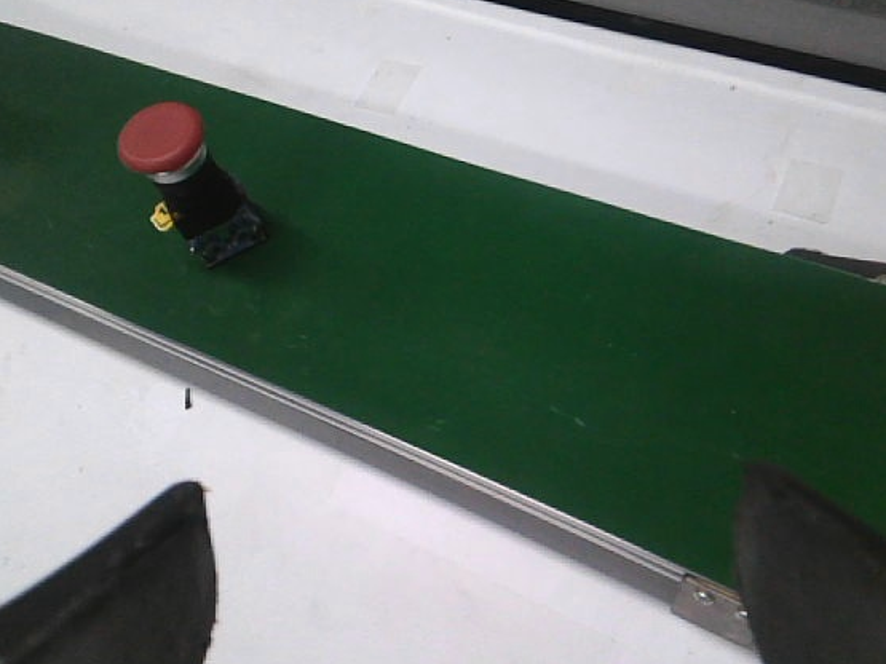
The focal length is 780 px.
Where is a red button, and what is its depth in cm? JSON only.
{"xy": [163, 136], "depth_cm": 33.1}
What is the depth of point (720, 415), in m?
0.32
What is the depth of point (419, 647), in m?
0.36
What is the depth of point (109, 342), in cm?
46.3
